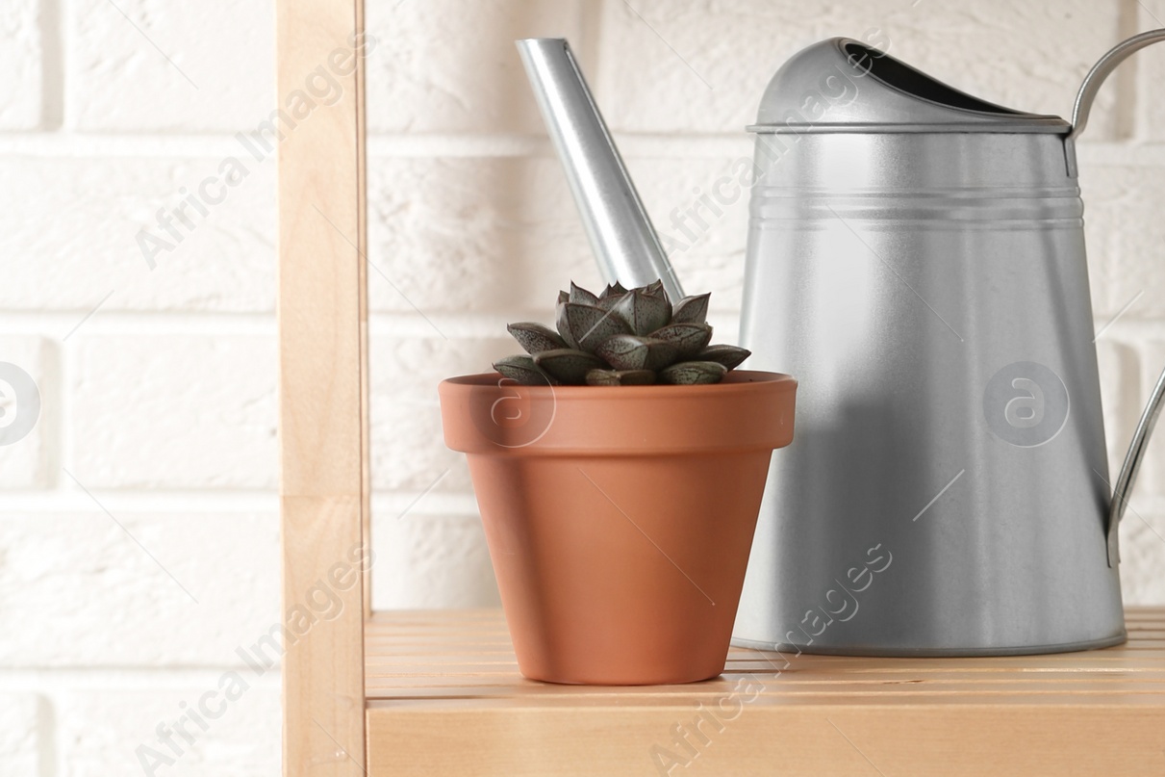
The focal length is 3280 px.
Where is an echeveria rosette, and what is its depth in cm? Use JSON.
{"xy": [620, 344], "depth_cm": 118.6}
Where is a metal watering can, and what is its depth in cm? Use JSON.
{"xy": [940, 362], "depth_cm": 125.6}
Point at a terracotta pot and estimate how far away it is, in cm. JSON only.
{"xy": [620, 517], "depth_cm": 118.1}
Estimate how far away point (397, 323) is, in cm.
146.6
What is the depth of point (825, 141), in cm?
126.9
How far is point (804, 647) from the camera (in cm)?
127.4
